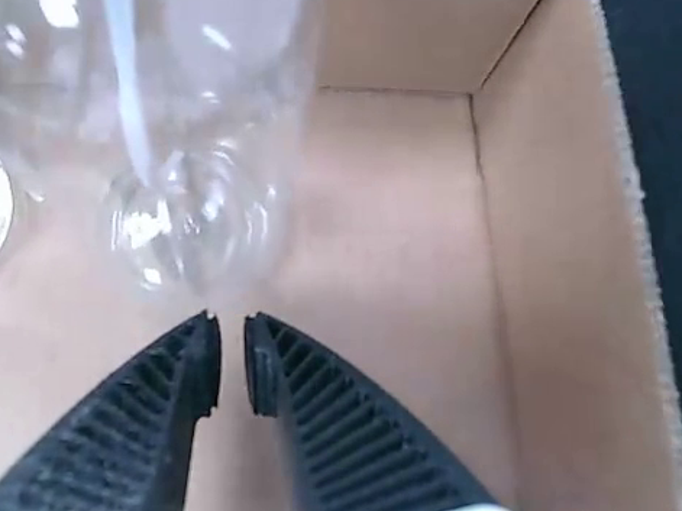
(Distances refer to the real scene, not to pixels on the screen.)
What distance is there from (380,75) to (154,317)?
0.08 m

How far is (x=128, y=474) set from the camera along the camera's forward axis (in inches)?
3.45

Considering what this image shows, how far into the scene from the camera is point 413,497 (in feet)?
0.28

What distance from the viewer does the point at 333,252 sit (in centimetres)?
15.9

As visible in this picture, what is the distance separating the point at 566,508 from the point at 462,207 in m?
0.07

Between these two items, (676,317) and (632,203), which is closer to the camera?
(632,203)

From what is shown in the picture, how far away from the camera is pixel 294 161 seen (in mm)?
162

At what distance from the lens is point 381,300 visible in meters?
0.16

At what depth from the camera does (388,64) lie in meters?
0.16

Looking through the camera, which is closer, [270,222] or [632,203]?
[632,203]

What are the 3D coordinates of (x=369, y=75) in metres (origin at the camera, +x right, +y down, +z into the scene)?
(0.007, -0.044, 0.162)

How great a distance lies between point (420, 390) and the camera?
0.15m

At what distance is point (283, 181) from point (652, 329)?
8.7 cm

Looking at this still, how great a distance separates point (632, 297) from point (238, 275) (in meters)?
0.08

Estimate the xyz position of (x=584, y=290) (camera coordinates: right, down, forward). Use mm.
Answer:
(44, 6, 124)

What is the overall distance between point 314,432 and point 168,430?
22 mm

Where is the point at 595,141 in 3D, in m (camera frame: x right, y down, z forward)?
(0.045, -0.020, 0.120)

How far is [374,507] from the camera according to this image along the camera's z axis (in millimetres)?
85

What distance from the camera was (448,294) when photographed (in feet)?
0.52

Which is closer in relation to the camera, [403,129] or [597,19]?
[597,19]
